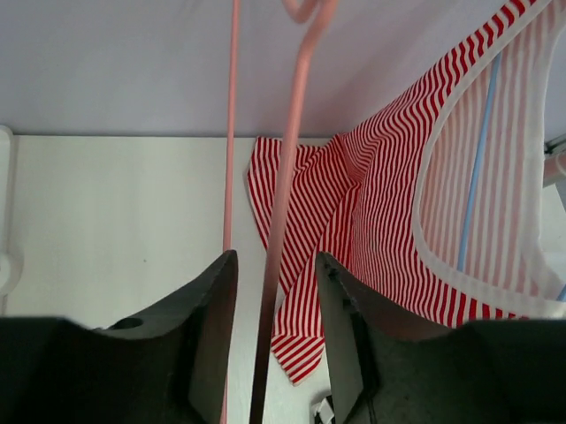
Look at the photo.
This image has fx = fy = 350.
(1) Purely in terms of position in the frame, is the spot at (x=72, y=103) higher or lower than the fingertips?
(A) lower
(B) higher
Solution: B
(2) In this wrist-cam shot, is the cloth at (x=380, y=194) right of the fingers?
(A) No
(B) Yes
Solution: B
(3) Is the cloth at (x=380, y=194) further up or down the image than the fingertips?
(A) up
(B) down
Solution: A
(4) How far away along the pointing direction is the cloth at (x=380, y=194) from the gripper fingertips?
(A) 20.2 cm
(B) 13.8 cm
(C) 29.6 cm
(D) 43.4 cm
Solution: A
